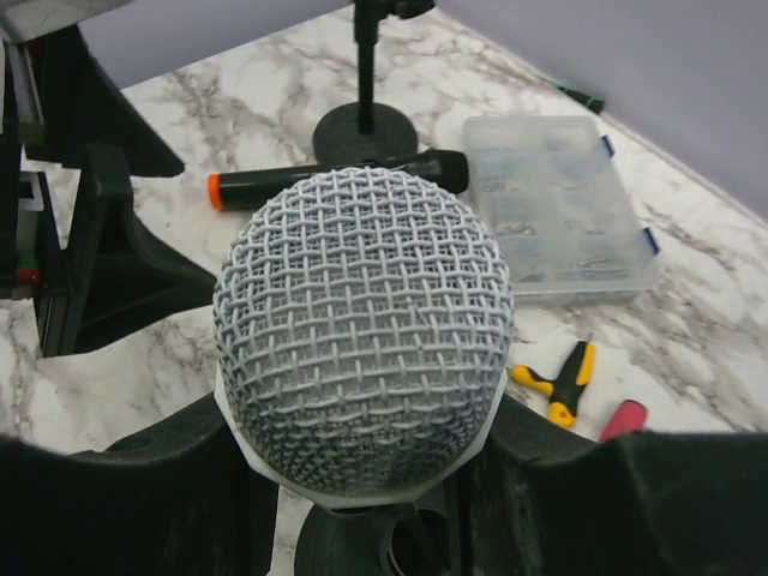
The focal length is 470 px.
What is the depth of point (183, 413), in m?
0.091
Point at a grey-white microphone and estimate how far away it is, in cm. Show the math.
Location: (364, 306)
Edge pixels: (216, 338), (509, 338)
Apparent size = 509 − 216 = 293 px
True size ≈ 5.0 cm
Depth = focal length × true size / apparent size = 470 × 5.0 / 293 = 8.0 cm
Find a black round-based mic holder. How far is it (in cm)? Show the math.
Location: (340, 143)
Edge pixels: (313, 138), (412, 124)
Apparent size = √((412 − 313)² + (138 − 124)²) = 100 px
True size ≈ 10.5 cm
Depth = focal length × true size / apparent size = 470 × 10.5 / 100 = 49.4 cm
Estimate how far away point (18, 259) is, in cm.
18.6
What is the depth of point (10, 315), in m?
0.383
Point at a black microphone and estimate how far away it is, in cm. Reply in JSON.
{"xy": [238, 191], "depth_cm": 42.8}
